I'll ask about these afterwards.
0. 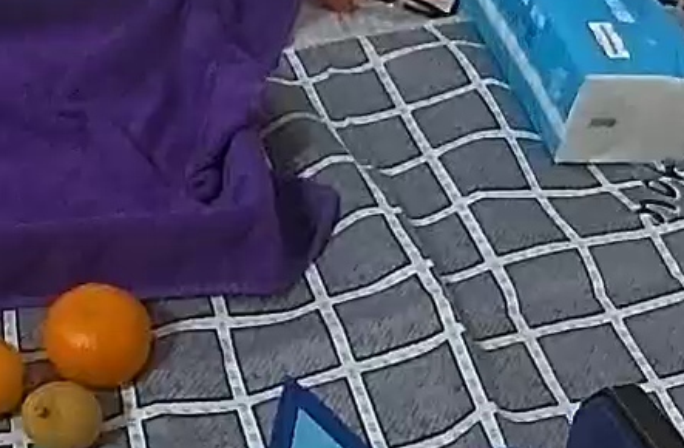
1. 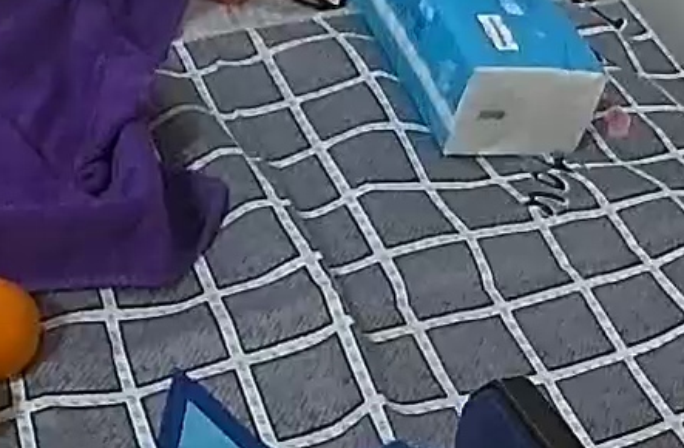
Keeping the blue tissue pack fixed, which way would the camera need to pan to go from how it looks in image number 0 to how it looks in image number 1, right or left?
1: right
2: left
1: right
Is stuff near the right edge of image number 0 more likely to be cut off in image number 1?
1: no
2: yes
1: no
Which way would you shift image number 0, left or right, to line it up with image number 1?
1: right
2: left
2: left
